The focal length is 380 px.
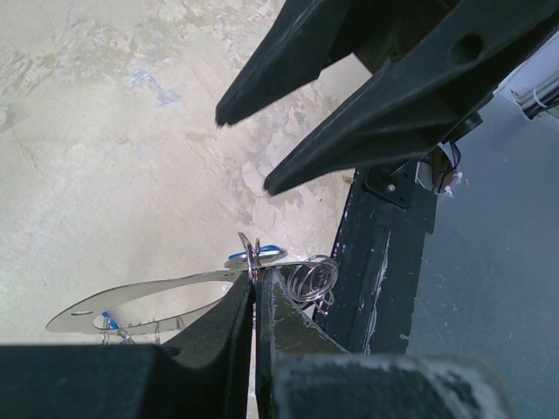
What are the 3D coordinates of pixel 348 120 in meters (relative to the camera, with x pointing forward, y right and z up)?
(0.126, 0.023, 0.030)

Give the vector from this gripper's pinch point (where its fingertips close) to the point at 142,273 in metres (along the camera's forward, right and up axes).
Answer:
(0.198, -0.119, -0.034)

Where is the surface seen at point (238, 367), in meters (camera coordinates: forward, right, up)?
(0.079, -0.009, -0.033)

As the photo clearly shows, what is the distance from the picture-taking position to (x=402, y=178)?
50.7cm

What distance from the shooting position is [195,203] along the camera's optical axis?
0.393m

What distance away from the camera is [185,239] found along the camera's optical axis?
1.228 ft

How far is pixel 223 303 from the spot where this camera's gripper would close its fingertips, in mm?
44

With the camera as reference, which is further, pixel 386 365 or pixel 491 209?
pixel 491 209

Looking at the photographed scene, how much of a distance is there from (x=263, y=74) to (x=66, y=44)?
0.380 metres

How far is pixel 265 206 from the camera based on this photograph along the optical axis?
0.423 m

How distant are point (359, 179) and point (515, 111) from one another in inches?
16.41

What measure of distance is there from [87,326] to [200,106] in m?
0.266

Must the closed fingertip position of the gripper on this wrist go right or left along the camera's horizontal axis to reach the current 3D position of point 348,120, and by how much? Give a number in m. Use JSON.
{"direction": "right", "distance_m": 0.030}

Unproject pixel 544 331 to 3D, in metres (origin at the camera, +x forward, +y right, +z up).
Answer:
(0.491, 0.353, -0.162)

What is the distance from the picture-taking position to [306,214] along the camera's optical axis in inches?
17.25

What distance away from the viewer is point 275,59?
5.45 inches

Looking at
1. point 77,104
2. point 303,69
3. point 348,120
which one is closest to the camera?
point 348,120

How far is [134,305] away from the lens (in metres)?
0.332

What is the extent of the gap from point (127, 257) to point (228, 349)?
0.302 meters

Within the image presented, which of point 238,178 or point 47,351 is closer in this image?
point 47,351

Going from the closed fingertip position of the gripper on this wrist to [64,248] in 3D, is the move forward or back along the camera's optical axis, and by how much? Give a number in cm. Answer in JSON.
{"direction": "forward", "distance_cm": 18.2}

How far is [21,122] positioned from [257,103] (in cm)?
32.1

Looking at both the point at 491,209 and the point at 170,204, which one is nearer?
the point at 170,204

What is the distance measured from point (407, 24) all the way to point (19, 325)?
340mm

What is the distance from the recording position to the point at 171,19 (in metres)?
0.485

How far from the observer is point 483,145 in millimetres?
608

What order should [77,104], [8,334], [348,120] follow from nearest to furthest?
[348,120] < [8,334] < [77,104]
